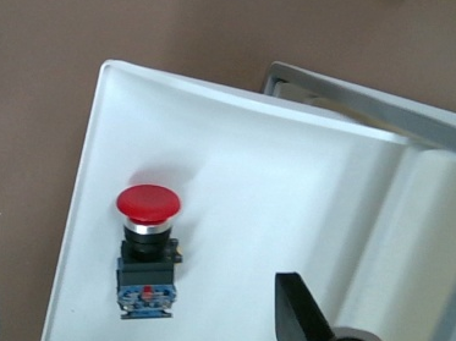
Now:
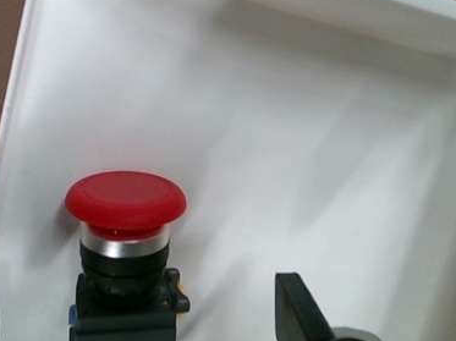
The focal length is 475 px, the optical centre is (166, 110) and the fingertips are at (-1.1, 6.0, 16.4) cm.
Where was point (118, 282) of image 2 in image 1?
[144, 246]
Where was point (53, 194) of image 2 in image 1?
[109, 197]
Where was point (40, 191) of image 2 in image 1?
[102, 195]
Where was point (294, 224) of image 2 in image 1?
[248, 214]
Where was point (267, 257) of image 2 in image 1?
[231, 232]
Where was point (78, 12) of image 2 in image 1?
[124, 99]
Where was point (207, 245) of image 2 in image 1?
[195, 226]
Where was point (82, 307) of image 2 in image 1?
[124, 258]
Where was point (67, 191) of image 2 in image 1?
[117, 197]
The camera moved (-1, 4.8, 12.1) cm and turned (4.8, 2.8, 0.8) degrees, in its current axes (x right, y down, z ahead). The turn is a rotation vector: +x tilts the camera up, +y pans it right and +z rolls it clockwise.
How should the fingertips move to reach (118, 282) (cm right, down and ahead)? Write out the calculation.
Same point in image 1: (144, 246)
Lens distortion: small
With the camera's turn undone = (144, 246) rotated by (-4.8, -2.8, -0.8) degrees = (122, 291)
Disparity in y = 291 − 282 = 9 px, too small to triangulate
Depth by eye ≈ 14.8 cm
Right of the camera = (x − centre x) × depth / focal length = (118 − 166) × 14.8 / 475 = -1.5 cm
Down from the camera = (y − centre y) × depth / focal length = (282 − 110) × 14.8 / 475 = 5.4 cm
Offset = (right, down, depth) − fingertips = (-1.5, 5.4, 14.8) − (-1.1, 6.0, 16.4) = (-0.4, -0.6, -1.6) cm
Between the fingers? yes
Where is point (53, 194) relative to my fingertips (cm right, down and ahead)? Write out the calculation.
Same point in image 1: (109, 197)
Lens distortion: too large to triangulate
Depth by eye ≈ 16.1 cm
Right of the camera = (x − centre x) × depth / focal length = (53 − 166) × 16.1 / 475 = -3.8 cm
Down from the camera = (y − centre y) × depth / focal length = (194 − 110) × 16.1 / 475 = 2.8 cm
Offset = (right, down, depth) − fingertips = (-3.8, 2.8, 16.1) − (-1.1, 6.0, 16.4) = (-2.7, -3.2, -0.3) cm
Between the fingers? no
